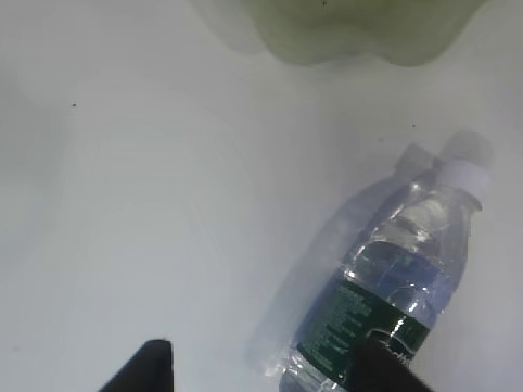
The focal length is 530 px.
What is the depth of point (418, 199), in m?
0.339
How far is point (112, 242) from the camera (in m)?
0.350
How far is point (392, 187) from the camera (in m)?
0.350
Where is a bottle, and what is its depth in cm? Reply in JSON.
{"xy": [396, 280], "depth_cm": 29.9}
